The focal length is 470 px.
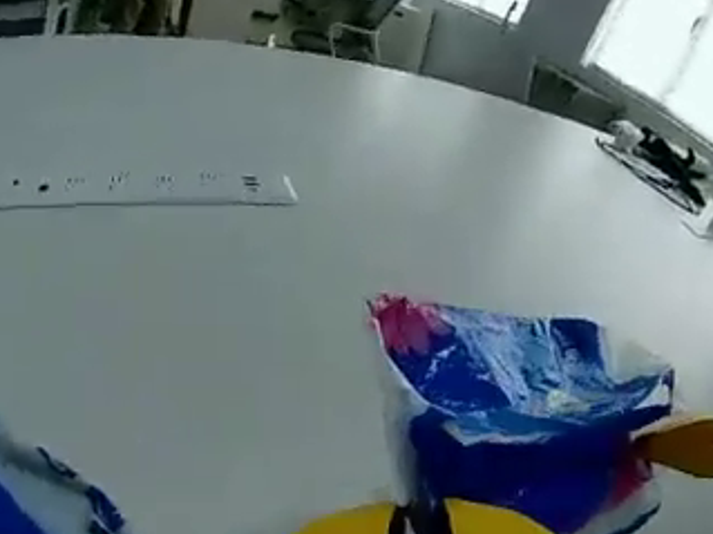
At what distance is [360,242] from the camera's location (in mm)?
408

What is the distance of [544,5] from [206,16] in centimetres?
217.6

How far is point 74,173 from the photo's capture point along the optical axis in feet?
1.215

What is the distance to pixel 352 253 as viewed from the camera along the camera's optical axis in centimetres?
39.1

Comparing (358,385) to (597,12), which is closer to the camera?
(358,385)

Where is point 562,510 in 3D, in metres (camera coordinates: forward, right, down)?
(0.143, 0.073, 0.089)

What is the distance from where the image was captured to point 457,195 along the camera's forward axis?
1.803 feet

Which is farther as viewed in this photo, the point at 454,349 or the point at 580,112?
the point at 580,112

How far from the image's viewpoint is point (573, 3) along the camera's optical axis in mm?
2387

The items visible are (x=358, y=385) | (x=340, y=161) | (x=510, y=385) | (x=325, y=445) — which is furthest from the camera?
(x=340, y=161)

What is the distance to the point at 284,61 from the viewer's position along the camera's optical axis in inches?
32.25

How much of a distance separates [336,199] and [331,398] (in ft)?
0.767

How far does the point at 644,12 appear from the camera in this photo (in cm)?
199.9

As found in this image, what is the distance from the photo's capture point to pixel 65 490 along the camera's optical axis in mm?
169

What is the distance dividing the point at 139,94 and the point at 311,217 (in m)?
0.324

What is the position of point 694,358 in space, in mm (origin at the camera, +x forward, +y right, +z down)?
(424, 376, 100)

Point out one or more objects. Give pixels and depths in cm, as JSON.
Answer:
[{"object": "white power strip", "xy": [139, 184], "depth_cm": 38.3}, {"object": "white table", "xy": [229, 300], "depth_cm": 30.9}]

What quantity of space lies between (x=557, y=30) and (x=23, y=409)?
3150mm
